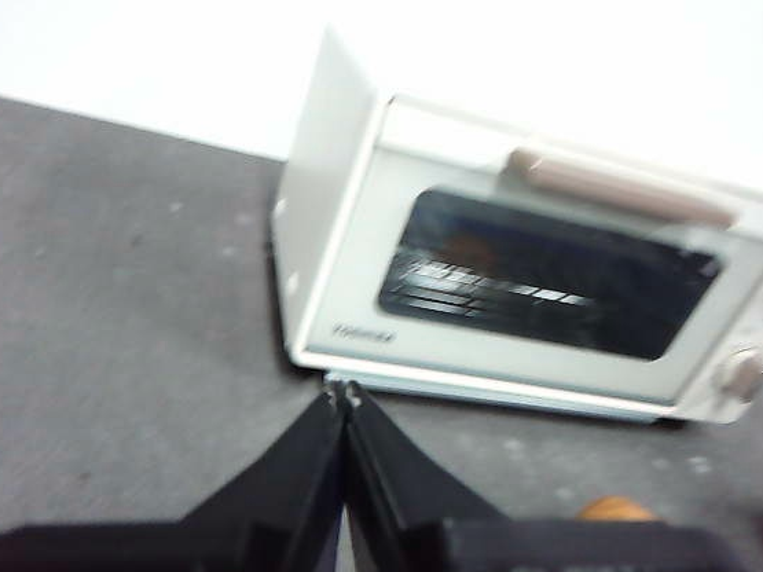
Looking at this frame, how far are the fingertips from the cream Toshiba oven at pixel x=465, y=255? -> The gap is 10.5 in.
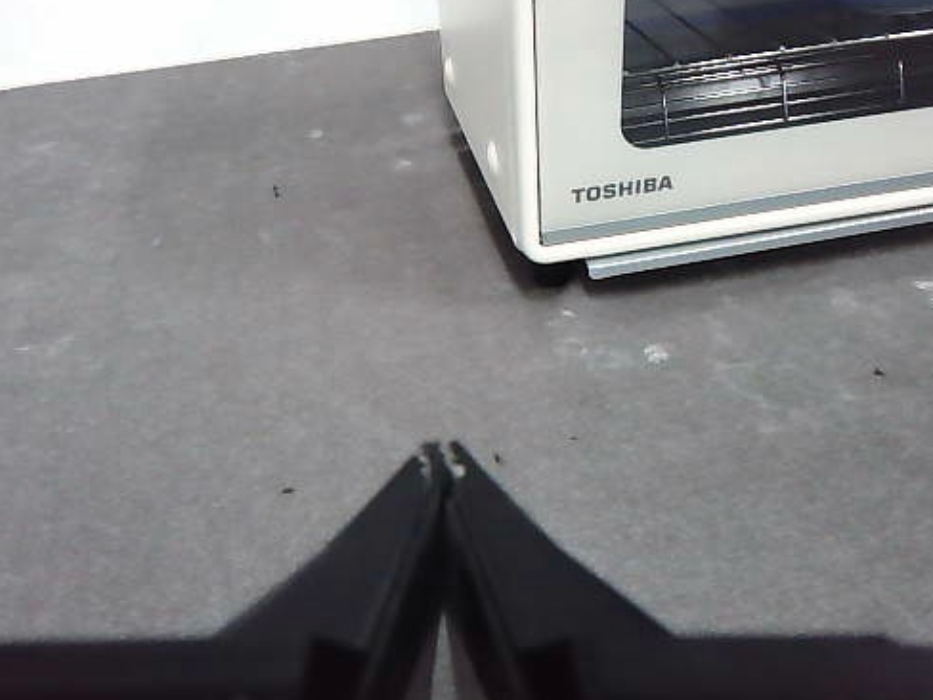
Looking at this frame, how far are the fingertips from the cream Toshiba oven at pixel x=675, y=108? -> The gap is 9.8 in.
